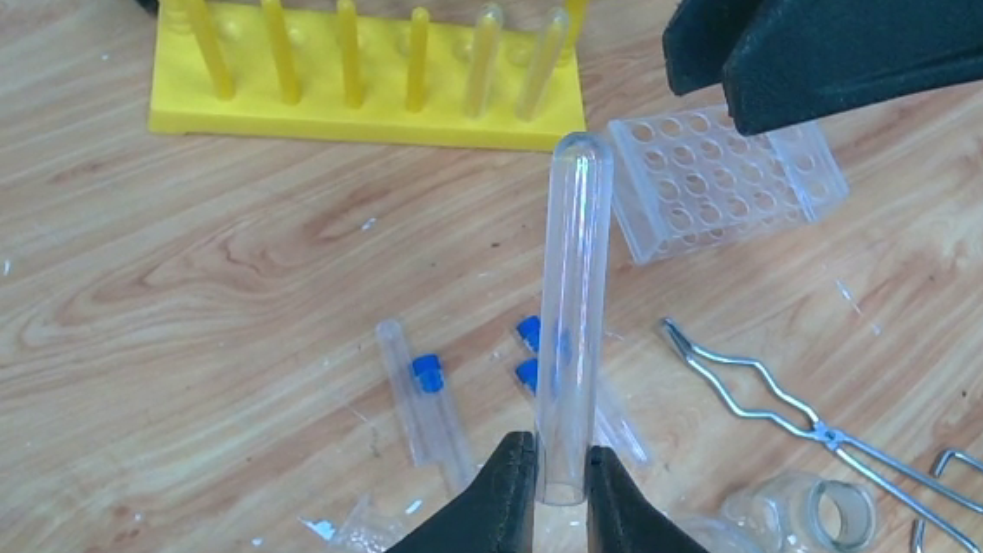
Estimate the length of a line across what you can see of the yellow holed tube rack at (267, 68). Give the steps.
True size ≈ 22.8 cm
Opposite edges: (157, 42), (576, 61)
Size in the image = √((576 - 157)² + (61 - 42)²) = 419 px
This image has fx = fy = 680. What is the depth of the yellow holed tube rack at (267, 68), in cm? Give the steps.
Distance = focal length × true size / size in the image = 680 × 22.8 / 419 = 37.0 cm
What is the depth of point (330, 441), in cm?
32.4
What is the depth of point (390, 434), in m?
0.332
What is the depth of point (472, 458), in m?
0.337
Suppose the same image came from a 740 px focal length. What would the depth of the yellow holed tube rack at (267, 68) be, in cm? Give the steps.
Distance = focal length × true size / size in the image = 740 × 22.8 / 419 = 40.3 cm
